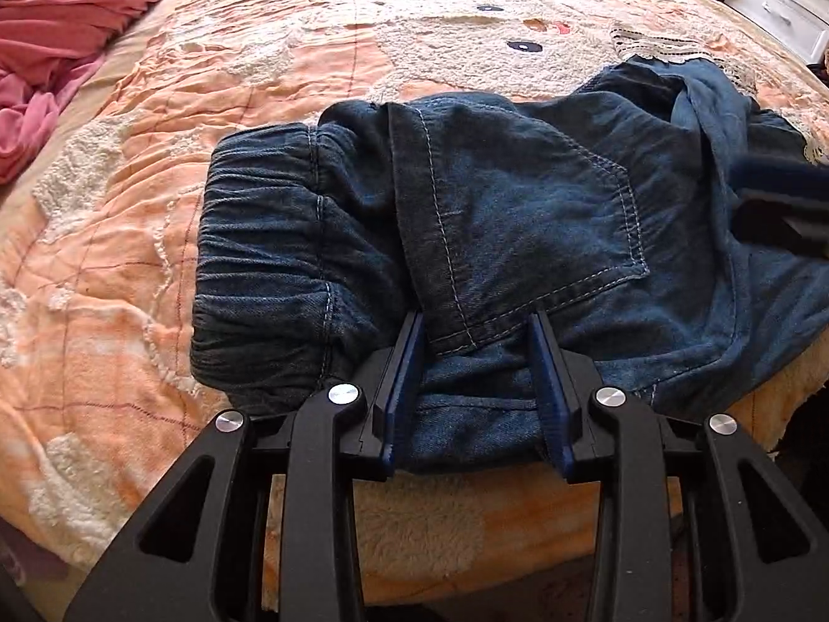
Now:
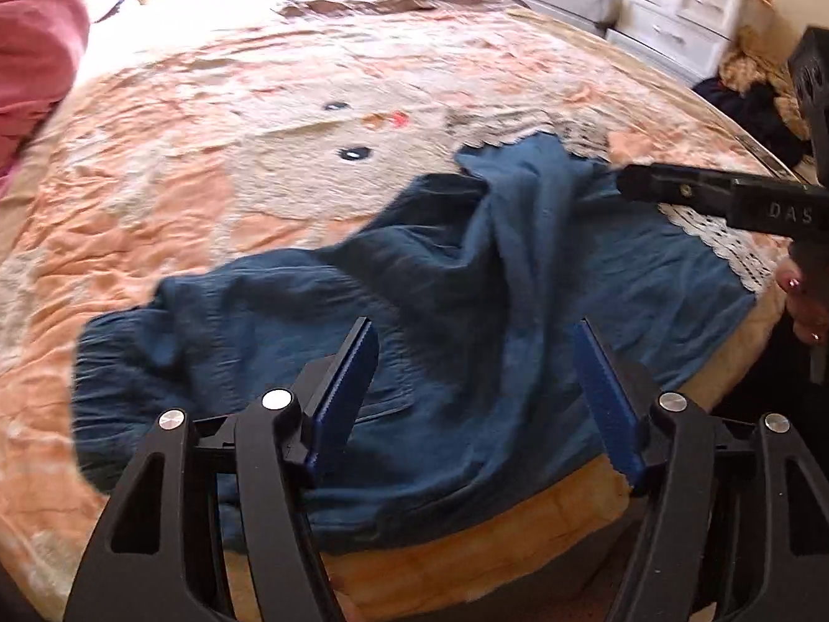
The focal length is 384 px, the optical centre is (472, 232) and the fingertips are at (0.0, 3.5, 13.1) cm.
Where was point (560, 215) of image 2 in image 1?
[743, 127]
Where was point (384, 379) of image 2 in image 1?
[617, 243]
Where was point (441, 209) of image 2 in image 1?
[640, 98]
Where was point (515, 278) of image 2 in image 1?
[723, 166]
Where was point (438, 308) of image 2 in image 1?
[674, 166]
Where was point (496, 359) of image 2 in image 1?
[710, 243]
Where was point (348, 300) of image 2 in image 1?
[568, 158]
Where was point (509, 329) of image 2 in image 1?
[719, 216]
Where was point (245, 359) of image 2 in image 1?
[469, 210]
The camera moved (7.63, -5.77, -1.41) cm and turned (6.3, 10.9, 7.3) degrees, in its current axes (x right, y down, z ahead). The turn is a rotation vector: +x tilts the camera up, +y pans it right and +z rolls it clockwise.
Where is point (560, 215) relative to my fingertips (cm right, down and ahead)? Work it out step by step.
In image 1: (743, 127)
Lens distortion: too large to triangulate
Estimated depth ≈ 28.1 cm
Right of the camera ≈ 6.6 cm
Down from the camera ≈ -1.3 cm
From the fingertips = (right, down, depth) − fingertips = (6.6, -1.3, 28.1) − (0.0, 3.5, 13.1) = (6.6, -4.8, 15.0) cm
Would the fingertips close on that exact spot? no
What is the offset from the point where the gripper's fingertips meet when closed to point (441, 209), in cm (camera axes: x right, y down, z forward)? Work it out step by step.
In image 1: (640, 98)
Lens distortion: too large to triangulate
Estimated depth ≈ 27.3 cm
Right of the camera = (x − centre x) × depth ÷ focal length = (441 − 472) × 27.3 ÷ 384 = -2.2 cm
Down from the camera = (y − centre y) × depth ÷ focal length = (209 − 232) × 27.3 ÷ 384 = -1.6 cm
From the fingertips = (right, down, depth) − fingertips = (-2.2, -1.6, 27.3) − (0.0, 3.5, 13.1) = (-2.2, -5.1, 14.2) cm
Would the fingertips close on that exact spot? no
